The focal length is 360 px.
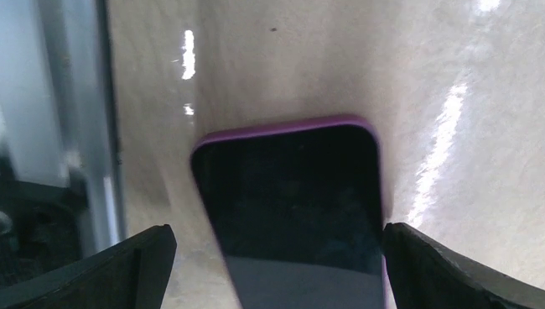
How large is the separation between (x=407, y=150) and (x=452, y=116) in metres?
0.021

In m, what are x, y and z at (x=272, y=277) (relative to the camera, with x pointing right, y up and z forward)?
(0.000, -0.058, 0.168)

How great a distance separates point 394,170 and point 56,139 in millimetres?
137

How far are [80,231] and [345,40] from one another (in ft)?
0.448

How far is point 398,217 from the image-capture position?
0.152m

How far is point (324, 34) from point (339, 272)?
104mm

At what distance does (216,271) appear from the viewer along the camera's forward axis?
0.179 metres

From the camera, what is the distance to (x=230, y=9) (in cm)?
12.4

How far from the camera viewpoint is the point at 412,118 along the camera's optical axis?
132 millimetres

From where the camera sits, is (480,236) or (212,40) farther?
(480,236)

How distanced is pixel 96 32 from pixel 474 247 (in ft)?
0.579

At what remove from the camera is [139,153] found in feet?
0.504

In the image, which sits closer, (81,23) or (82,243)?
(81,23)

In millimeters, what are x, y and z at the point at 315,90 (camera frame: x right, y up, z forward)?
(16, 23, 132)

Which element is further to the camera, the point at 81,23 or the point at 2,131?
the point at 2,131

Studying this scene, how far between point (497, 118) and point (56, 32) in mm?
161

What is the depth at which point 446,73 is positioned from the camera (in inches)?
4.85

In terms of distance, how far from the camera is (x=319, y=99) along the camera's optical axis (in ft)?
0.438

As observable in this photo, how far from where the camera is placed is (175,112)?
0.143m

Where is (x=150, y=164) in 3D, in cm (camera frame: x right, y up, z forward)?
(-5.1, -0.5, 15.6)

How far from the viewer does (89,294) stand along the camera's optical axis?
89 mm
